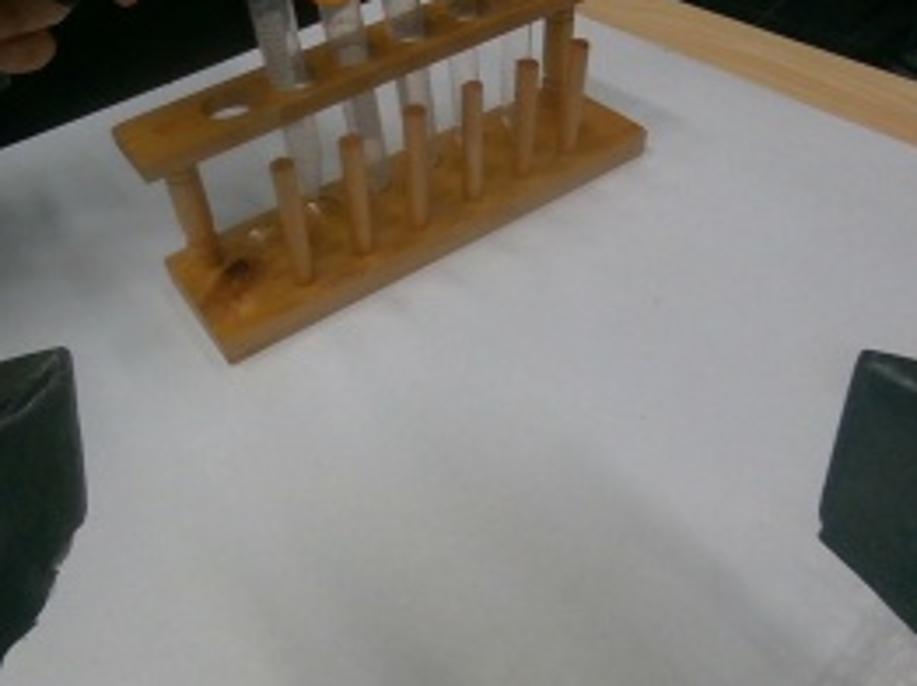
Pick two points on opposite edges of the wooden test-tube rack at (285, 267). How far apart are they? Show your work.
Physical size ≈ 19.4 cm
Edge pixels: (186, 238), (584, 73)
Size in pixels = √((584 − 186)² + (238 − 73)²) = 431 px
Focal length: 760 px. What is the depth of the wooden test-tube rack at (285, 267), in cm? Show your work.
Depth = focal length × physical size ÷ size in pixels = 760 × 19.4 ÷ 431 = 34.2 cm
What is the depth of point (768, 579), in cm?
23.6
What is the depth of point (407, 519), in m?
0.262
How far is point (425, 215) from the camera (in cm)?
34.1
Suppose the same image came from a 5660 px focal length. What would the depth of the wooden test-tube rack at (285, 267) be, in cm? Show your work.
Depth = focal length × physical size ÷ size in pixels = 5660 × 19.4 ÷ 431 = 254.8 cm
